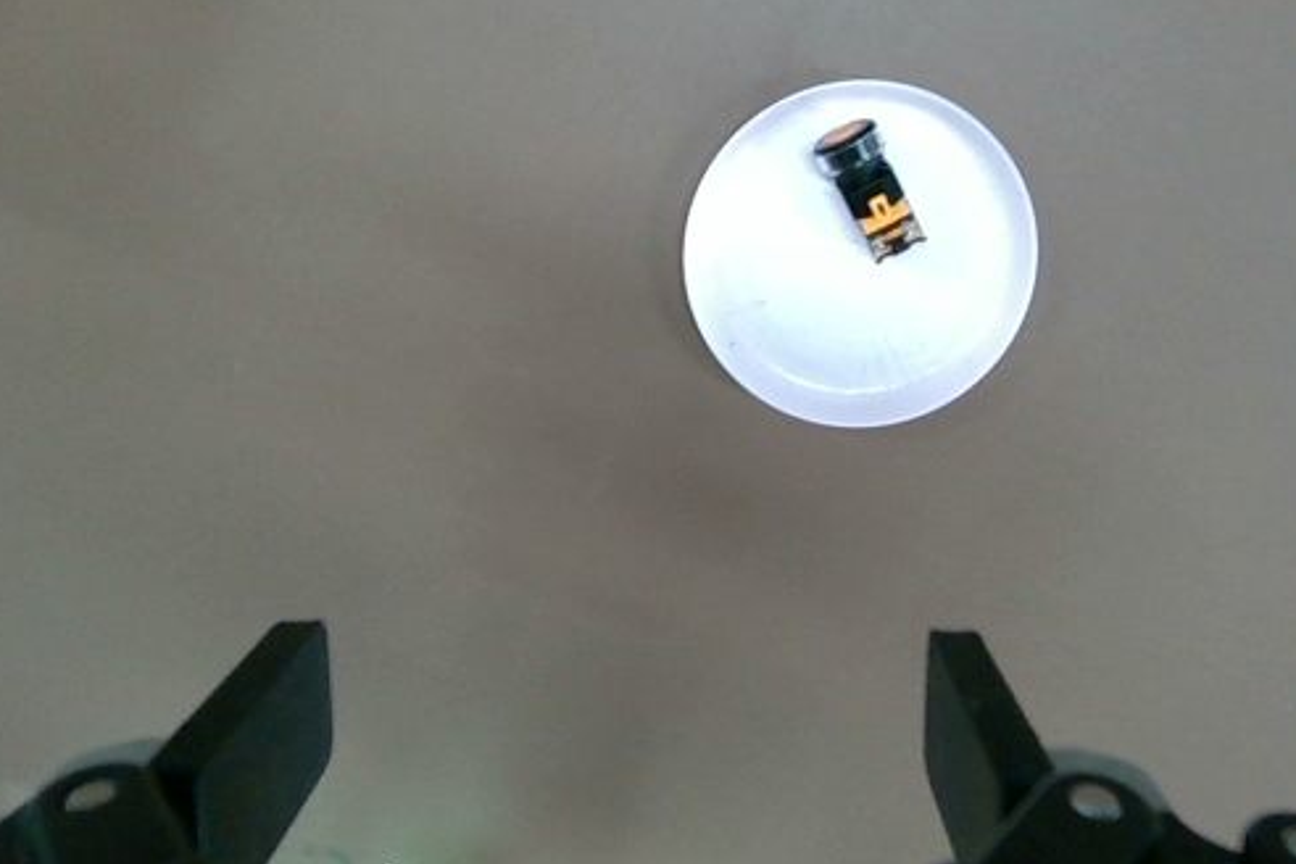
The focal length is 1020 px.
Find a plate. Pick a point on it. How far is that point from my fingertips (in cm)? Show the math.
Where the fingertips would meet: at (637, 654), depth ~ 16.4 cm
Plate: at (846, 338), depth ~ 55.7 cm
Forward = object depth - fingertip depth = 55.7 - 16.4 = 39.3 cm
Right of the fingertips ~ 8.8 cm
Down from the fingertips ~ -3.0 cm
Straight-line distance = sqrt(forward**2 + right**2 + down**2) = sqrt(39.3**2 + 8.8**2 + (-3.0)**2) = 40.4 cm
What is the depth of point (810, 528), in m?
0.583
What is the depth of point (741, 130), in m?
0.527
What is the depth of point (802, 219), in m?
0.546
